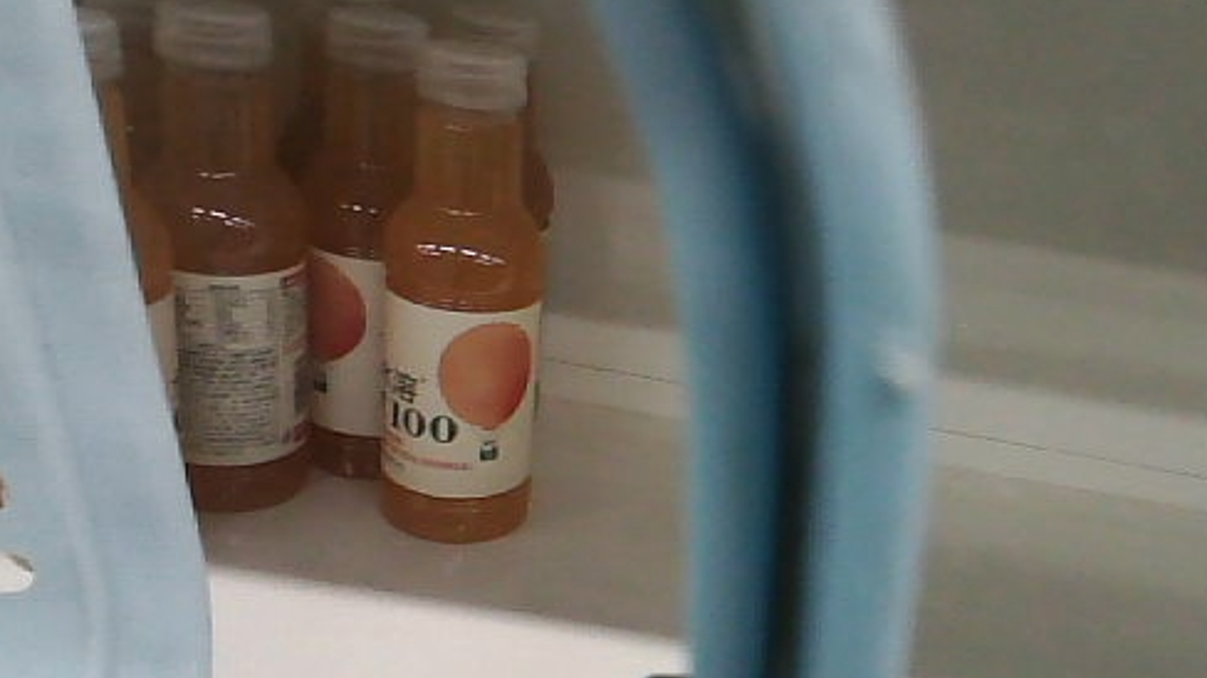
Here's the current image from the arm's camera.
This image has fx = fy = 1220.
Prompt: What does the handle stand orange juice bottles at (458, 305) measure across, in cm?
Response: It's about 6.2 centimeters across.

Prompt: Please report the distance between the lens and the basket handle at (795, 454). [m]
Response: The basket handle at (795, 454) sits about 0.071 meters away.

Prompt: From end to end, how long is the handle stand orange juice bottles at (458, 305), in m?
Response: That's around 0.213 meters.

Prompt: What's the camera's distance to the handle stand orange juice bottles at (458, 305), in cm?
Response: 49.5 centimeters from the camera.

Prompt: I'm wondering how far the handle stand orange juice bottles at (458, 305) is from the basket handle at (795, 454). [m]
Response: 0.445 meters or so.

